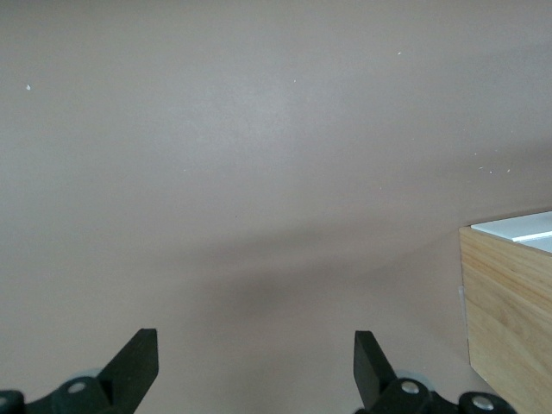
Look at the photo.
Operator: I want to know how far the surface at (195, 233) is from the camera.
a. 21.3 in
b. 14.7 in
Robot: a
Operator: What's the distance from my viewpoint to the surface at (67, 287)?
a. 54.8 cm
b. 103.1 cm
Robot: a
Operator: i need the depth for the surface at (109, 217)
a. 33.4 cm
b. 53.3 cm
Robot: b
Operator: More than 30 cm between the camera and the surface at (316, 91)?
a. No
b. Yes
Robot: b
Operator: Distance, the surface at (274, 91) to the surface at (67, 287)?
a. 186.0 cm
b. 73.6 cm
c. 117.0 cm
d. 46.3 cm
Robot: d
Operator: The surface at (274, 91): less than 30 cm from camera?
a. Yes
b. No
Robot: b
